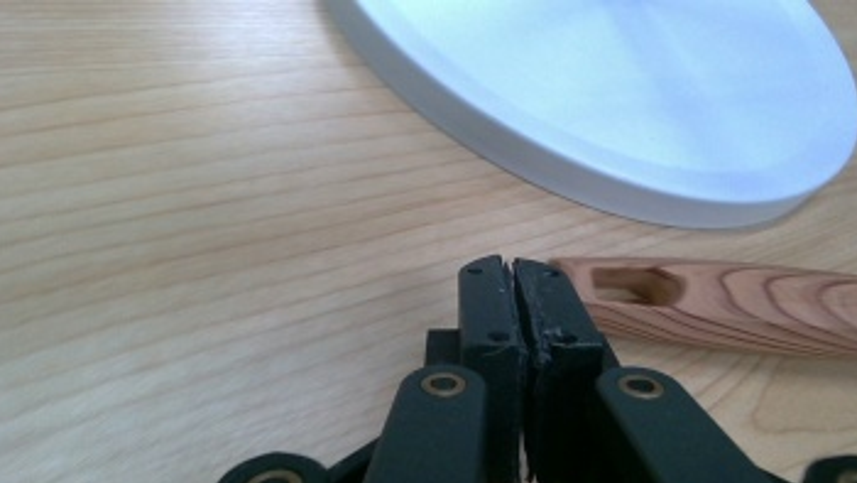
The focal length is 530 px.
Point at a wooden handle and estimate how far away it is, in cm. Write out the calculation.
Pixel: (767, 310)
Edge pixels: (760, 351), (767, 266)
Size in pixels = √((767 - 760)² + (351 - 266)²) = 85 px
Real size ≈ 2.1 cm
Depth = focal length · real size / size in pixels = 530 · 2.1 / 85 = 13.1 cm
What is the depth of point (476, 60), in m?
0.144
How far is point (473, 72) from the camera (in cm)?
14.1
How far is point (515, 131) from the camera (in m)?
0.134
